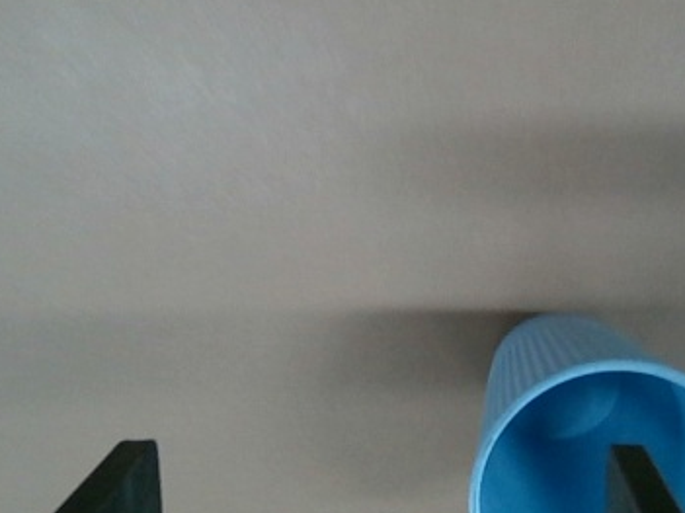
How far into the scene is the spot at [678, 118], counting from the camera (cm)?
roughly 28.3 centimetres
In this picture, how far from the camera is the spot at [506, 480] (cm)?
roughly 26.3 centimetres
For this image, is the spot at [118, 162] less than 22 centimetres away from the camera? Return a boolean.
false
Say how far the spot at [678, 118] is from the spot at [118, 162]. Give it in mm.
roughly 223 millimetres
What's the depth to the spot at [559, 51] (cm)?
roughly 28.3 centimetres
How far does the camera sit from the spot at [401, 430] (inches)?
roughly 12.5 inches
